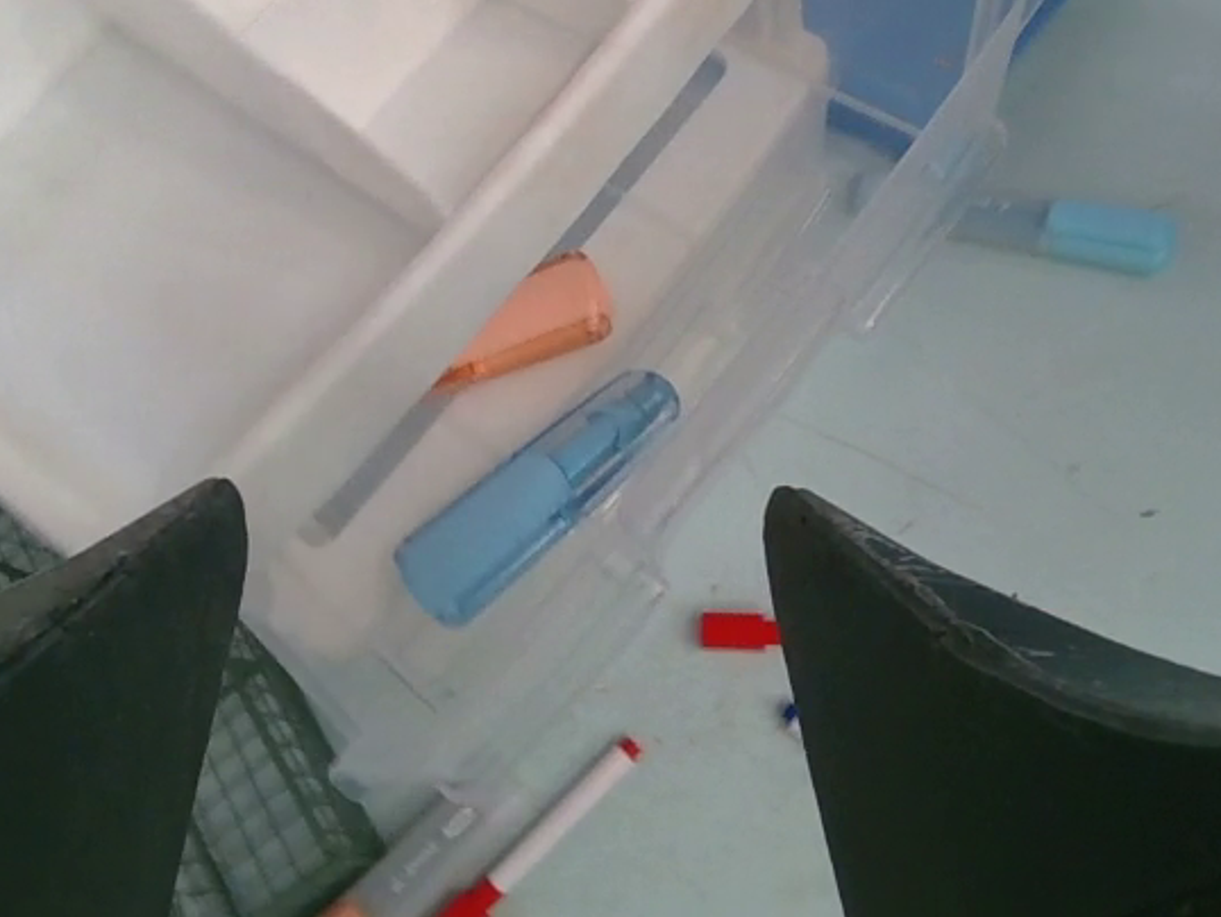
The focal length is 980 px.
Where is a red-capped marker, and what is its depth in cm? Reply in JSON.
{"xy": [541, 838], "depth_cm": 35.7}
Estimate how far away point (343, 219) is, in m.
0.234
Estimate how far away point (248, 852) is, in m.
0.387
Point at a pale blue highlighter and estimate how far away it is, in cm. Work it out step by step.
Position in the image: (480, 543)
Edges: (416, 599), (666, 380)
Span in pixels = √((666 − 416)² + (599 − 380)²) = 332 px
Physical span ≈ 8.5 cm
Depth = focal length × physical span / span in pixels = 980 × 8.5 / 332 = 25.1 cm
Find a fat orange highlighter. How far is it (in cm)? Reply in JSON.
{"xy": [554, 316], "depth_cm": 26.6}
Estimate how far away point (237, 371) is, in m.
0.223
